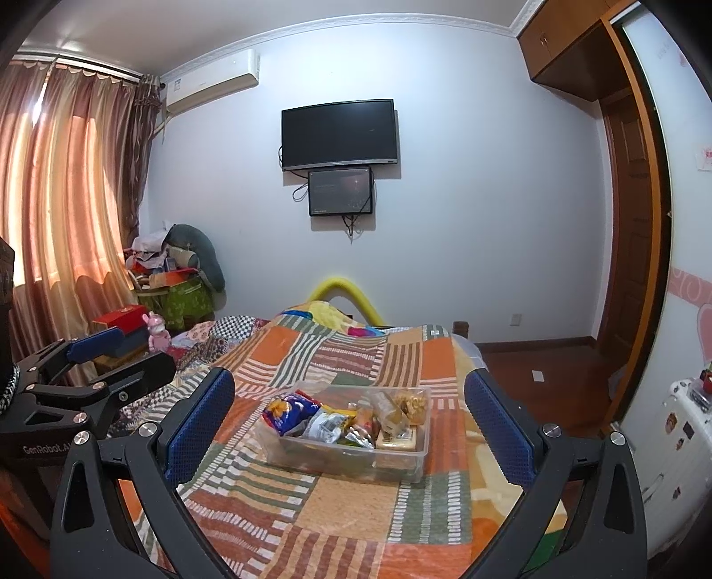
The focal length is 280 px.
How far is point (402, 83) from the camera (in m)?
1.368
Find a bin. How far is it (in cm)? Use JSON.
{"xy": [401, 459], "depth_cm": 30.9}
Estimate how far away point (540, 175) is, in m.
1.389
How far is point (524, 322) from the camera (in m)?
1.694
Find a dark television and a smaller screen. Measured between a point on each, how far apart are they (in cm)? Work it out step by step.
Dark television: pixel (339, 134), depth ≈ 146.8 cm
Smaller screen: pixel (341, 192), depth ≈ 156.9 cm
Difference across the image ≈ 36.1 cm
Depth difference = 156.9 − 146.8 = 10.1 cm
Total distance = √(difference across the image² + depth difference²) = √(36.1² + 10.1²) = 37.5 cm
